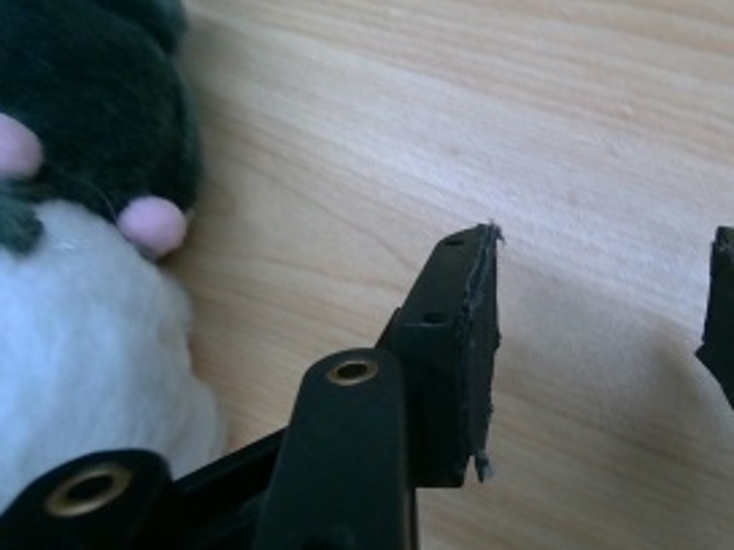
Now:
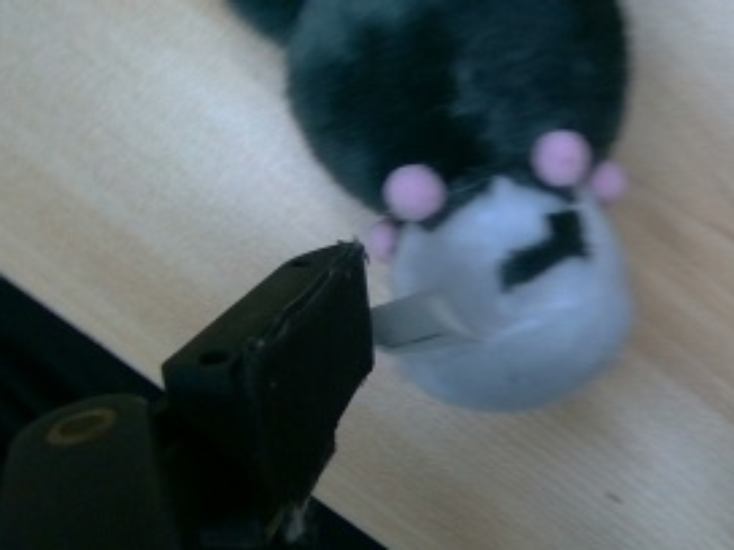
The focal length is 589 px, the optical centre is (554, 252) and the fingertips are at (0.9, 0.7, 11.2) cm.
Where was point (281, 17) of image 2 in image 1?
out of view
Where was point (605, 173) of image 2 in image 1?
[140, 207]
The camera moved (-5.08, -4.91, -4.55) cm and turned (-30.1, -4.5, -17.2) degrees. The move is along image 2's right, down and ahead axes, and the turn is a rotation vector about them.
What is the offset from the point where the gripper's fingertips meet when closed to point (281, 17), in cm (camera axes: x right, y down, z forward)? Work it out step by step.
Match in image 1: out of view, so can't triangulate
Depth by eye ≈ 11.8 cm
Right of the camera = (x − centre x) × depth ÷ focal length = (281 − 554) × 11.8 ÷ 589 = -5.5 cm
Down from the camera = (y − centre y) × depth ÷ focal length = (17 − 252) × 11.8 ÷ 589 = -4.7 cm
From the fingertips = (right, down, depth) − fingertips = (-5.5, -4.7, 11.8) − (0.9, 0.7, 11.2) = (-6.4, -5.4, 0.6) cm
Would closing now pinch that exact spot? no
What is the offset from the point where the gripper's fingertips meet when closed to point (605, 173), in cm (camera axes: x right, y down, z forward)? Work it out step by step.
Match in image 1: (140, 207)
Lens distortion: small
Without the rotation = (140, 207) rotated by (30.1, 4.5, 17.2) degrees = (196, -290)
Shift in y = -290 − 173 = -463 px
Pixels from centre = -290 − 252 = -542 px
Depth = (focal length × move down − pixels from centre × move ahead) ÷ shift = (589 × (-4.91) − (-542) × (-4.55)) ÷ (-463) = (-2891.99 − 2466.1) ÷ (-463) = -5358.09 ÷ (-463) = 11.6 cm
Right of the camera = (x − centre x) × depth ÷ focal length = (605 − 554) × 11.6 ÷ 589 = 1.0 cm
Down from the camera = (y − centre y) × depth ÷ focal length = (173 − 252) × 11.6 ÷ 589 = -1.6 cm
From the fingertips = (right, down, depth) − fingertips = (1.0, -1.6, 11.6) − (0.9, 0.7, 11.2) = (0.1, -2.3, 0.4) cm
Would closing now pinch that exact spot? no
